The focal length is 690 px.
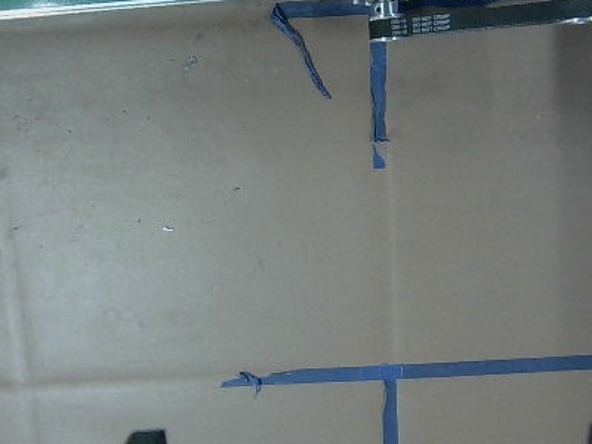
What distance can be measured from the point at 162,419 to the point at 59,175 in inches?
7.05

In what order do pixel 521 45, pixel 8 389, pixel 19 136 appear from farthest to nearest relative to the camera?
pixel 8 389
pixel 19 136
pixel 521 45

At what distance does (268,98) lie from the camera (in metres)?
0.43

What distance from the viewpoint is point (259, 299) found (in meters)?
0.46

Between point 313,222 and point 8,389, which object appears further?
point 8,389

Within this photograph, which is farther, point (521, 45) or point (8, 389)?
point (8, 389)

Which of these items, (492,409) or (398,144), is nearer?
(398,144)

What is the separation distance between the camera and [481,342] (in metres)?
0.46

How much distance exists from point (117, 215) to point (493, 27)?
0.26 meters

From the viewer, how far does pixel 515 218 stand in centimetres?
44.2

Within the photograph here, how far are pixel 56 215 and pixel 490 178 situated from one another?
0.28 meters

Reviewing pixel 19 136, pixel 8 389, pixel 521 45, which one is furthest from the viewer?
pixel 8 389

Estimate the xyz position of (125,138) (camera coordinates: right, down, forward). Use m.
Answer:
(-0.109, -0.054, 0.444)

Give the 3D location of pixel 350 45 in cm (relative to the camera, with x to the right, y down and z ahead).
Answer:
(3.4, -11.1, 42.5)

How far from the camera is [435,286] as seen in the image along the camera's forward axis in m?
0.45

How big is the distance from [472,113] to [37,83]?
0.28 metres

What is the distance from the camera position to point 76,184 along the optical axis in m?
0.45

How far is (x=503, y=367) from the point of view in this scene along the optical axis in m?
0.46

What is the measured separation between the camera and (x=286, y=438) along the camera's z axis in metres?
0.48

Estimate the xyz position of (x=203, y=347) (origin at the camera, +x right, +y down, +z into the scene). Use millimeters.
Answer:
(-62, 84, 470)

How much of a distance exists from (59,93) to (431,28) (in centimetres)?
23.6

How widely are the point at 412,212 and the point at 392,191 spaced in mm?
19

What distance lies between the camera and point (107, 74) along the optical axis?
1.434ft
